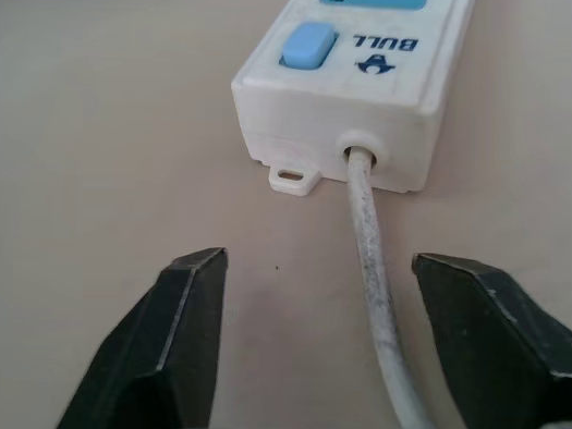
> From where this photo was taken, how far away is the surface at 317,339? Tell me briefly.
From the lens, the surface at 317,339 is about 0.107 meters away.
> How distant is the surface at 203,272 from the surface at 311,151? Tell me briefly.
The surface at 311,151 and the surface at 203,272 are 0.072 meters apart.
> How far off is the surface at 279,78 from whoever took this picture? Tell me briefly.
The surface at 279,78 is at a depth of 0.127 meters.
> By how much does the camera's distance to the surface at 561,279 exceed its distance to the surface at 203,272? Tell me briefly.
The front-to-back separation from the surface at 203,272 back to the surface at 561,279 is 0.038 meters.
